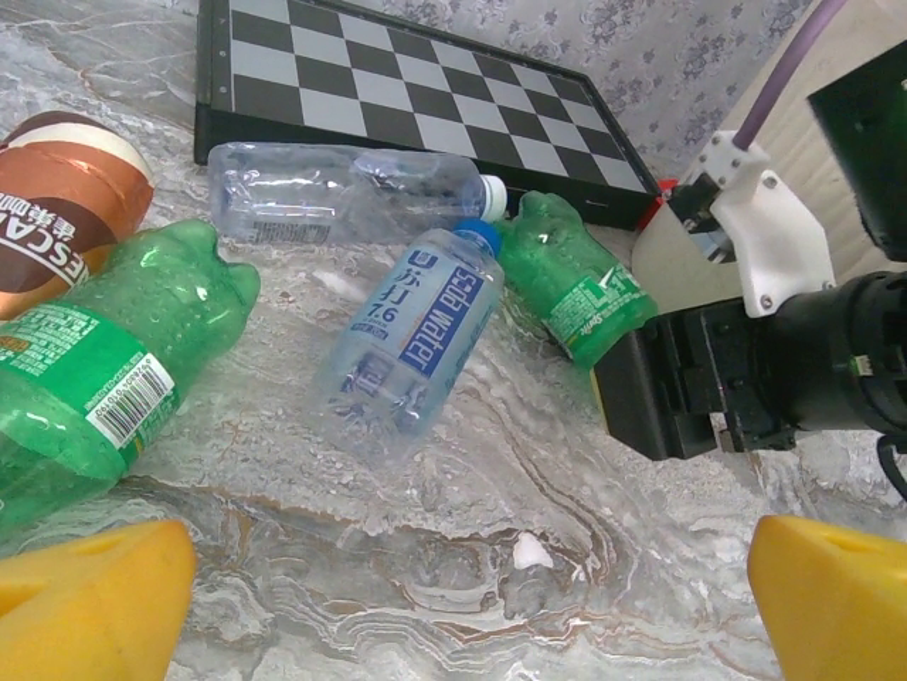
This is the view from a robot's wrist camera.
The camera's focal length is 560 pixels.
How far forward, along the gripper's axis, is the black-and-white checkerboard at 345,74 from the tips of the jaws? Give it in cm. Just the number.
36
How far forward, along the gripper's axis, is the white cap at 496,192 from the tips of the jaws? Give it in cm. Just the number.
30
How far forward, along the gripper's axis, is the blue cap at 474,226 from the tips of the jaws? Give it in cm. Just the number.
27
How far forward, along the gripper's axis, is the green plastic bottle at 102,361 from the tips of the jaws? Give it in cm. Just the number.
9
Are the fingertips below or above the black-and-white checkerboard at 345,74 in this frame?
below
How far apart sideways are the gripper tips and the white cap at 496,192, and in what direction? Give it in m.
right: 0.02
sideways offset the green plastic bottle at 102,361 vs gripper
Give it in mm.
left: 123
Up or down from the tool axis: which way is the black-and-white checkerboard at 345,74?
up
